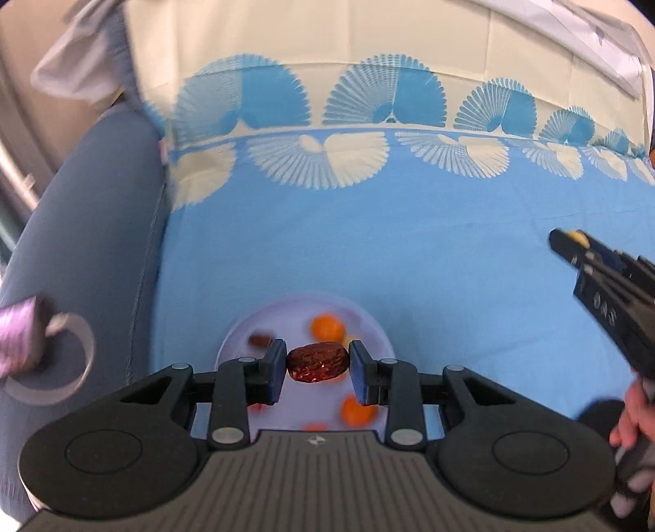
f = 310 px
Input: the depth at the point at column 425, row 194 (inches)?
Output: About 19.5 inches from the camera.
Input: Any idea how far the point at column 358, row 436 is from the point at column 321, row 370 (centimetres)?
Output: Straight line: 7.0 centimetres.
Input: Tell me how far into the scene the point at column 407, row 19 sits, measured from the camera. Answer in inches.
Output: Maybe 16.2 inches.
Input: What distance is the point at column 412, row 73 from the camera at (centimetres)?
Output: I'd say 49.6 centimetres.
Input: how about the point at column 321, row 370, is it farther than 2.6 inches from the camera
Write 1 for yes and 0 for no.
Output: 1
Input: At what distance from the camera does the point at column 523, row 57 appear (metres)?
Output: Roughly 0.454 metres.
